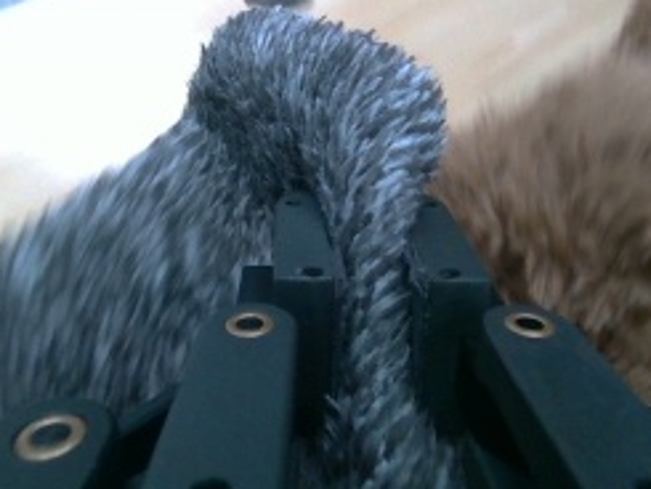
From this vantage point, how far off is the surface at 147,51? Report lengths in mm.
Around 360 mm.
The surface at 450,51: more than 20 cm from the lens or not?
Yes
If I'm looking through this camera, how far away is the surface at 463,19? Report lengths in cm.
Somewhere near 40.3 cm.
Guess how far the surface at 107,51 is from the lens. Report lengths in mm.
About 357 mm from the camera.
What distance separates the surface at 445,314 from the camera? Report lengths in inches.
It's 3.2 in away.
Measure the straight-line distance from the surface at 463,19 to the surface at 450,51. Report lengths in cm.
I'd say 4.0 cm.
